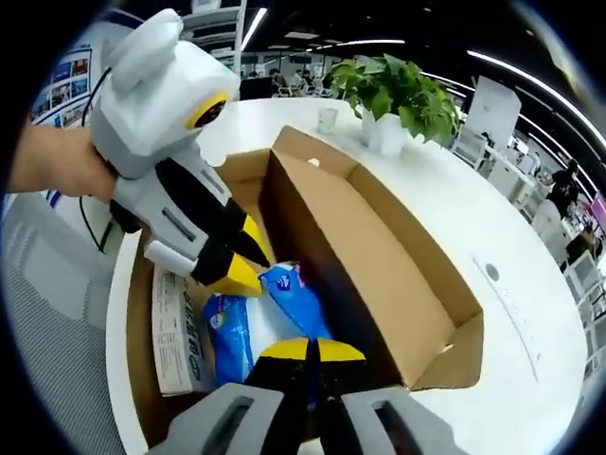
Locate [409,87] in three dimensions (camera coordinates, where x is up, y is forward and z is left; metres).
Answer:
(0.373, 0.328, -0.233)

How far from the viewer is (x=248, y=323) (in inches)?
5.17

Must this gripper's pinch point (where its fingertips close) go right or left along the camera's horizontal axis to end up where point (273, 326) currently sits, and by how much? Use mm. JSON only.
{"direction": "left", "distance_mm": 39}

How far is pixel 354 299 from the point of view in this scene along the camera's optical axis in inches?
4.70

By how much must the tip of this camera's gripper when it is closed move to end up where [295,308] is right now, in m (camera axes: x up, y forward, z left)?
(0.009, 0.009, 0.023)

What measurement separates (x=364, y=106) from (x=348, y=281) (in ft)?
1.658

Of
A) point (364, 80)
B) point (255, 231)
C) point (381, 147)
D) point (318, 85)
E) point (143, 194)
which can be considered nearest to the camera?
point (143, 194)

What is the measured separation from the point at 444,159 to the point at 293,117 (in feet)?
2.141

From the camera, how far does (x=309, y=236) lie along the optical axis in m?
0.168

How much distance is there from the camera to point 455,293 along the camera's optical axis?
0.601 feet

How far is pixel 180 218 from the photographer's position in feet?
0.320

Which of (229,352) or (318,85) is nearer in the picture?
(229,352)

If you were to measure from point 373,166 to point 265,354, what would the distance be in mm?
469

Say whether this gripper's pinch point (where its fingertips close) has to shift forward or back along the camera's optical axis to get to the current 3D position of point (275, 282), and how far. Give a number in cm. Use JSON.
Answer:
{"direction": "forward", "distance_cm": 2.3}

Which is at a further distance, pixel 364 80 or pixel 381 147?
pixel 381 147

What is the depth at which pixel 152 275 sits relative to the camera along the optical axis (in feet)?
0.444

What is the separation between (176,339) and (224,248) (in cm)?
7.5

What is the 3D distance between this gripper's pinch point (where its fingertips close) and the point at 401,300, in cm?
6.1

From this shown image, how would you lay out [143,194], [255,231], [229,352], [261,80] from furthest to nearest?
[261,80], [255,231], [229,352], [143,194]

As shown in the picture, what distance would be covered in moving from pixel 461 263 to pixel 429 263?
111 millimetres

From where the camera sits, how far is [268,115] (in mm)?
751

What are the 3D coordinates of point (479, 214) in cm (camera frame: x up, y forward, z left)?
(7.5, 38.0, -43.2)

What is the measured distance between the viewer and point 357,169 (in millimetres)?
320

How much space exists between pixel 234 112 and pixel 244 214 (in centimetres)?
99.8

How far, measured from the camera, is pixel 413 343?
10.8 cm

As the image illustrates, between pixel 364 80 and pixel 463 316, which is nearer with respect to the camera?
pixel 463 316

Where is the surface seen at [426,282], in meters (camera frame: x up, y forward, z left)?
(-0.047, 0.211, -0.138)
